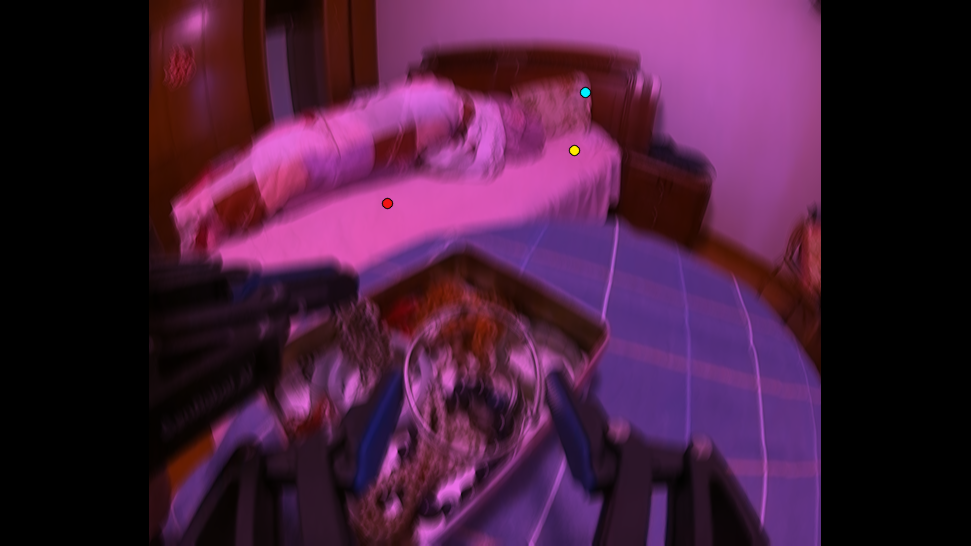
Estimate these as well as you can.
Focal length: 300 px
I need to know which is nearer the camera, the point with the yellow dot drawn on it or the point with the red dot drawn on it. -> the point with the red dot drawn on it
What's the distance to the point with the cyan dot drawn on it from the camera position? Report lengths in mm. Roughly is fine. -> 1467 mm
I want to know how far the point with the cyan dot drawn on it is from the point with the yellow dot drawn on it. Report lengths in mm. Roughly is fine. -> 478 mm
